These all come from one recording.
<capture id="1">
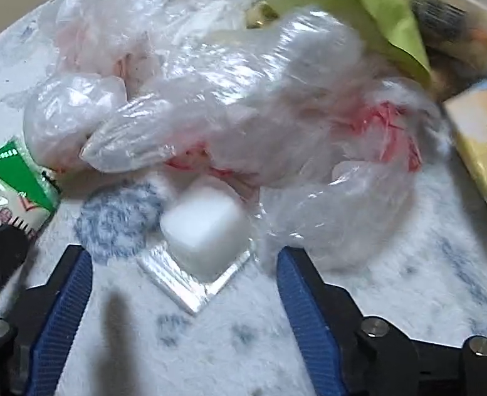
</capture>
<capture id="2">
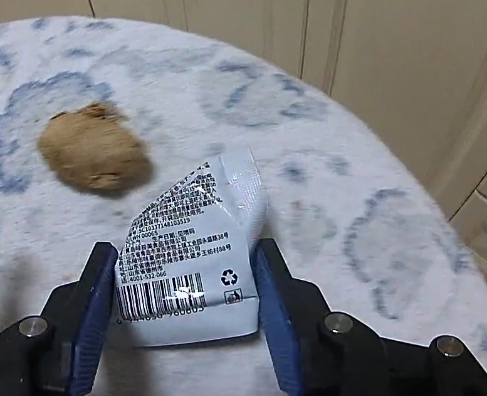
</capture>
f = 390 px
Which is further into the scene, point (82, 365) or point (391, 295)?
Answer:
That's point (391, 295).
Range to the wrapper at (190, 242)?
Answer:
115 millimeters.
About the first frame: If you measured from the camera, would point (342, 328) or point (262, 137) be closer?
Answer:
Point (342, 328).
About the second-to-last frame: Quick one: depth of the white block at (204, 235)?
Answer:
Around 123 millimeters.
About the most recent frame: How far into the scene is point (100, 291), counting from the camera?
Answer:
93 millimeters or so.
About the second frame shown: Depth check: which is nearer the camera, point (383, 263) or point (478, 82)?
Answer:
Pretty sure it's point (383, 263).
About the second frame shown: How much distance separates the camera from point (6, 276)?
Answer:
It's roughly 125 millimeters from the lens.
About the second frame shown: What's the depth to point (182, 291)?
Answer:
Maybe 109 millimeters.
